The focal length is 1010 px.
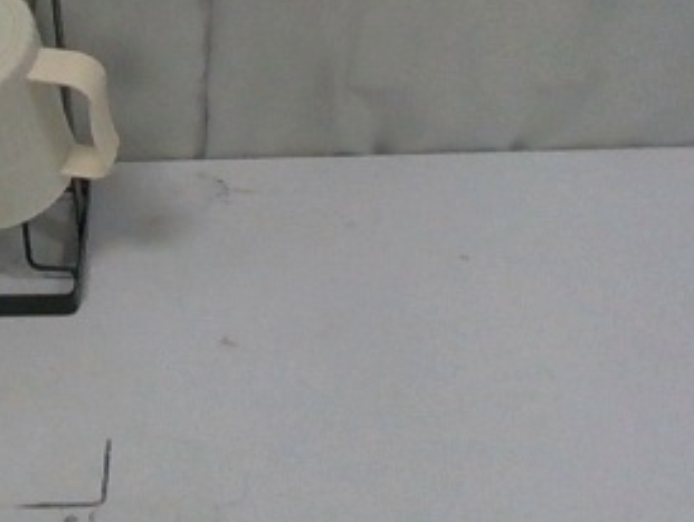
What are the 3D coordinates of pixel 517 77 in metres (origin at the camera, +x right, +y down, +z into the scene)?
(0.101, -0.111, 0.621)

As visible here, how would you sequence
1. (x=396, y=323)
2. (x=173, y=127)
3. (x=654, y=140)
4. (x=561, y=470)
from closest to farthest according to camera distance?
(x=561, y=470) → (x=396, y=323) → (x=173, y=127) → (x=654, y=140)

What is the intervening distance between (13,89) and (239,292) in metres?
0.176

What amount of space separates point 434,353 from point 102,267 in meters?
0.180

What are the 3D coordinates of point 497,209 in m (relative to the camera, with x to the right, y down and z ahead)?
(0.086, -0.032, 0.614)

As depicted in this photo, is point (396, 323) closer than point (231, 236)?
Yes

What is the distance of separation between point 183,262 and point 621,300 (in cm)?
22.9

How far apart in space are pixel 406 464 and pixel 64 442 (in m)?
0.148

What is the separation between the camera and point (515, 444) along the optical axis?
1.526ft

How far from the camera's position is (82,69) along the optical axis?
1.340 feet

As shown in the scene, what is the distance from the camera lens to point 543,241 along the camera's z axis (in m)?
0.591

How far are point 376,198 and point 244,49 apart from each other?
120 millimetres

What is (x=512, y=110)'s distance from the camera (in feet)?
2.110

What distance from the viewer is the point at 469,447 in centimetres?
46.2

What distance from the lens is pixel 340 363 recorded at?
49.7 cm

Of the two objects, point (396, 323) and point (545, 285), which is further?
point (545, 285)

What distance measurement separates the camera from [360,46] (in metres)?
0.586

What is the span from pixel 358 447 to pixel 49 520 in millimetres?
136

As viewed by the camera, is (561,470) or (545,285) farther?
(545,285)

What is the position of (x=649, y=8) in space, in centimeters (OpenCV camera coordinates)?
(17.0, -14.4, 59.7)

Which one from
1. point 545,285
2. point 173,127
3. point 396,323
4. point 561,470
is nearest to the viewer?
point 561,470

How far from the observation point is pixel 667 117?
0.662 m

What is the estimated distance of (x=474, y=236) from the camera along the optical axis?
1.937 ft
